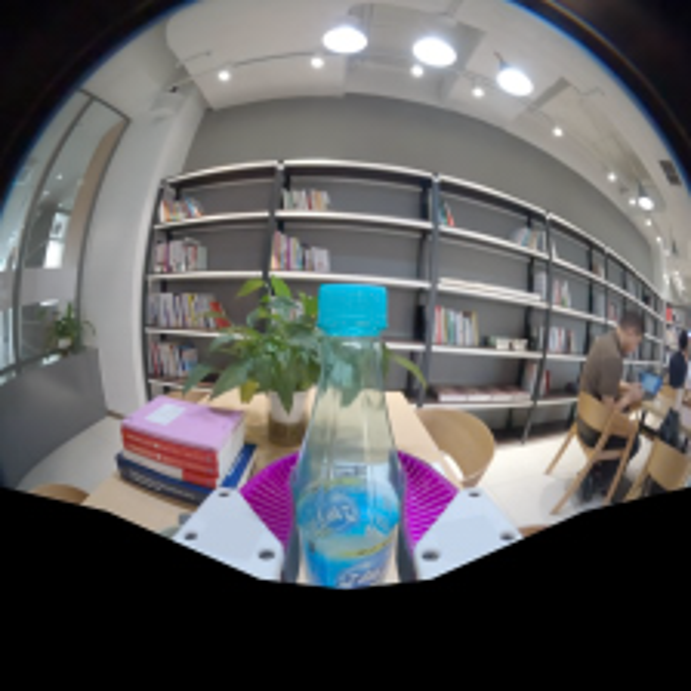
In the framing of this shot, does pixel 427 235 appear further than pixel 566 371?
No

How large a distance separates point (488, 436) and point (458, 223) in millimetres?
1828

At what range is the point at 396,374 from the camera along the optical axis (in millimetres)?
2081

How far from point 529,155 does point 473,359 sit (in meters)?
2.40

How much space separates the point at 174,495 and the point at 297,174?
84.00 inches

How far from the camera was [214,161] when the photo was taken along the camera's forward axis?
70.55 inches

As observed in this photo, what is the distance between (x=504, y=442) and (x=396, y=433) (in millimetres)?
1895

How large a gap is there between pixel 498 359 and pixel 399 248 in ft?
4.24

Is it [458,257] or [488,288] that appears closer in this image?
[488,288]

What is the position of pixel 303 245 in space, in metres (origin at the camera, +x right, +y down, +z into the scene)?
(-0.306, -0.710, 1.825)

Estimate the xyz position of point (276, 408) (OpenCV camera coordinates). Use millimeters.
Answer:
(-156, 142, 571)

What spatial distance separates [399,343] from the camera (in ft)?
5.81

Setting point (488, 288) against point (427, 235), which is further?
point (427, 235)

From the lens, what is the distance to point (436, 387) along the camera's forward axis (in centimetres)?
204.4

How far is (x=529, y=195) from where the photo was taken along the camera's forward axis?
6.204 ft

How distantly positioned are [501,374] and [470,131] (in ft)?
7.96

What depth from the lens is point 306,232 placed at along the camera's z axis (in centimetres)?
191.4

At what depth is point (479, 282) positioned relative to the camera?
198.7 cm

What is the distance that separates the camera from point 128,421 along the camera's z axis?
1.081 feet

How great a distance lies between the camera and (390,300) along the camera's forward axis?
2025 millimetres

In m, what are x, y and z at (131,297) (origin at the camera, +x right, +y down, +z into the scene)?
(-1.671, -0.364, 1.555)
